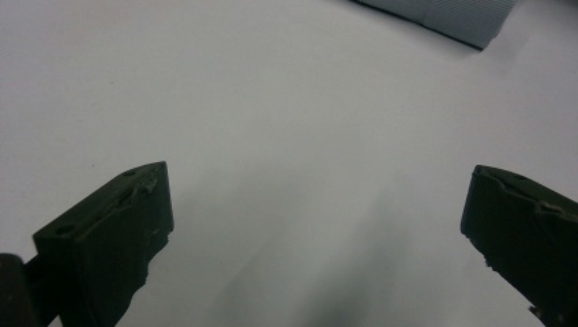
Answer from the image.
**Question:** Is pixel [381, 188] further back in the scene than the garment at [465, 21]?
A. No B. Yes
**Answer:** A.

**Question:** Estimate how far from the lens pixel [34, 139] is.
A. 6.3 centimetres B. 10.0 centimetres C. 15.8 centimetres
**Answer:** C.

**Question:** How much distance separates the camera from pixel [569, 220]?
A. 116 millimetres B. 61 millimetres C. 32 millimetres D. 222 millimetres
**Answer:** B.

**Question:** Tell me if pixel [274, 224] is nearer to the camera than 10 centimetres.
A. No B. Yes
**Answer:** A.

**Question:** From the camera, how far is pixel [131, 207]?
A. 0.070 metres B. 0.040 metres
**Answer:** A.

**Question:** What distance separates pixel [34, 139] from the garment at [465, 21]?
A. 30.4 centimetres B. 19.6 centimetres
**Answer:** A.

